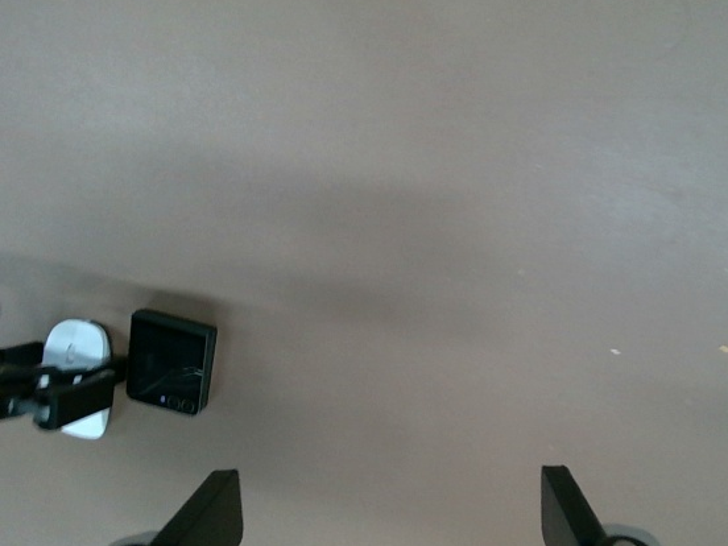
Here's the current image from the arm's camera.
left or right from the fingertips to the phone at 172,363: Left
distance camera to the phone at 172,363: 440 mm
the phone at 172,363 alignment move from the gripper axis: 206 mm left / 35 mm down
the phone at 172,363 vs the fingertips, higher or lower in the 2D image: Higher
